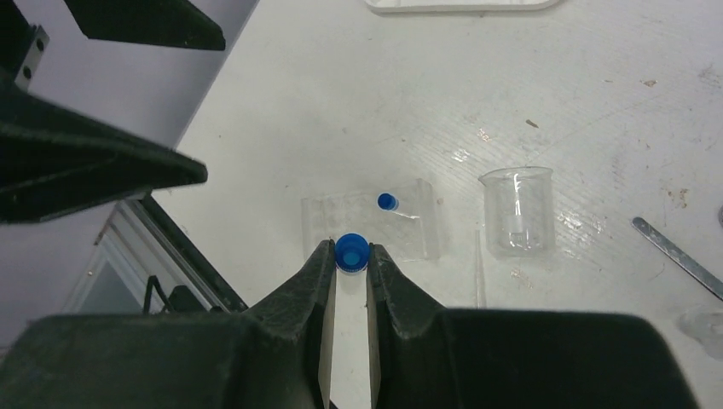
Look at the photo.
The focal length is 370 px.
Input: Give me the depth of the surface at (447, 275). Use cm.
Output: approximately 35.6 cm
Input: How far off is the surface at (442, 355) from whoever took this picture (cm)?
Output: approximately 3.6 cm
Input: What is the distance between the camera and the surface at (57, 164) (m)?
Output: approximately 0.138 m
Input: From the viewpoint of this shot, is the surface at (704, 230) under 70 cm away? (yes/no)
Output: yes
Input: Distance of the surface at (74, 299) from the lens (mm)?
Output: approximately 598 mm
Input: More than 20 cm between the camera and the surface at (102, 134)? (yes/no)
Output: no
